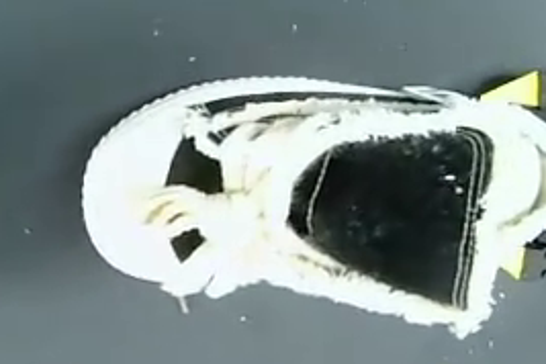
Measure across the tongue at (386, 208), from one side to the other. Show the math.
Real size ~ 4.7 cm
Edge pixels: (374, 277), (399, 140)
Size in pixels = sqrt((399 - 374)**2 + (277 - 140)**2) = 139 px
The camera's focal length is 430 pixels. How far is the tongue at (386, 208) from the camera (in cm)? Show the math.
Distance = focal length * real size / size in pixels = 430 * 4.7 / 139 = 14.5 cm
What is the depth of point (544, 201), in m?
0.202
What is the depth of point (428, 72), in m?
0.221
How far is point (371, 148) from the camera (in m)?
0.140
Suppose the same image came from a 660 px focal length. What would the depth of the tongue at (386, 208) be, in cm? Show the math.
Distance = focal length * real size / size in pixels = 660 * 4.7 / 139 = 22.3 cm
